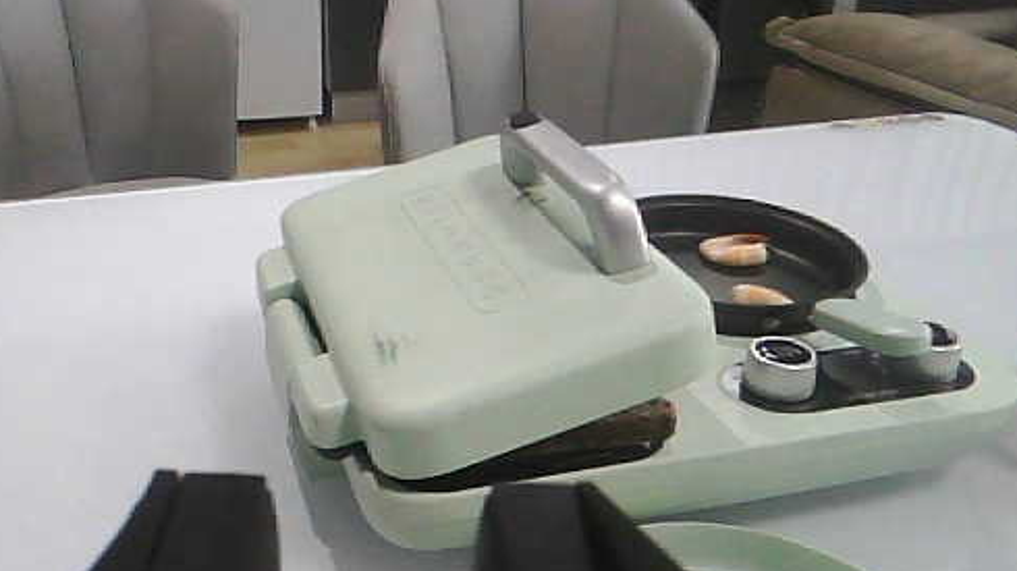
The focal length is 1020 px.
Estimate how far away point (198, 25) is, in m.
1.664
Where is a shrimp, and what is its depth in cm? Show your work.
Pixel: (727, 250)
Edge pixels: (698, 250), (766, 250)
Size in pixels = 766 − 698 = 68 px
Actual size ≈ 4.2 cm
Depth = focal length × actual size / size in pixels = 1020 × 4.2 / 68 = 63.0 cm
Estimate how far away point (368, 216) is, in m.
0.584
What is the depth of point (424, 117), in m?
1.383
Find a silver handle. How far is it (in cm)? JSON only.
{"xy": [534, 146], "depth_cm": 52.7}
